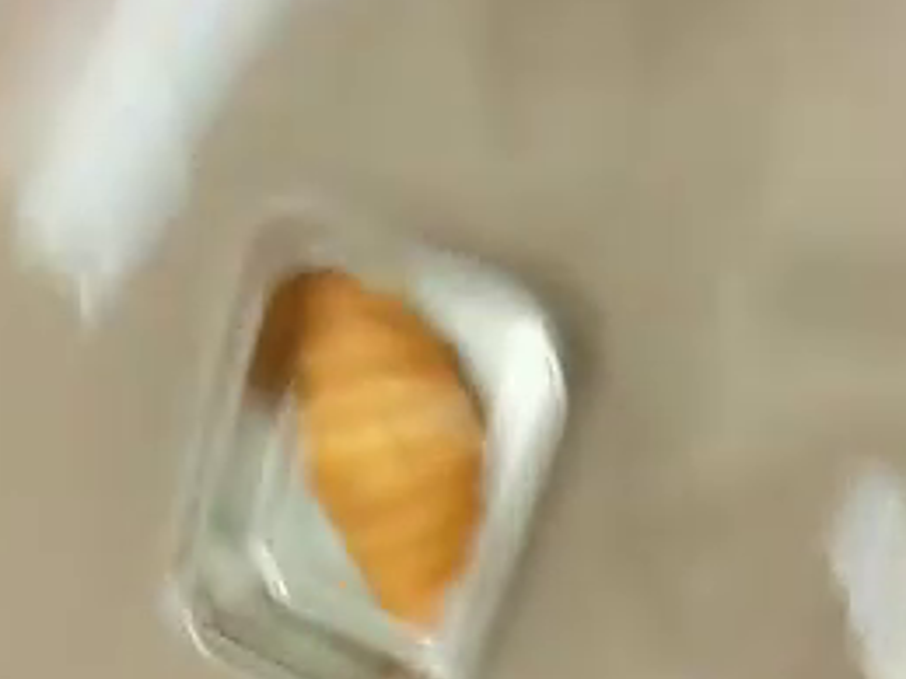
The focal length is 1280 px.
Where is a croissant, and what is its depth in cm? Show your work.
Location: (386, 407)
Opposite edges: (376, 292), (415, 626)
Size in the image = √((415 - 376)² + (626 - 292)²) = 336 px
Real size ≈ 13.3 cm
Distance from the camera = focal length × real size / size in the image = 1280 × 13.3 / 336 = 50.7 cm
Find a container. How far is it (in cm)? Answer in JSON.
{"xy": [271, 593], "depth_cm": 56.1}
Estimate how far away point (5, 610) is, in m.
0.620
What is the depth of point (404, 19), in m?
0.474
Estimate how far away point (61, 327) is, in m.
0.563
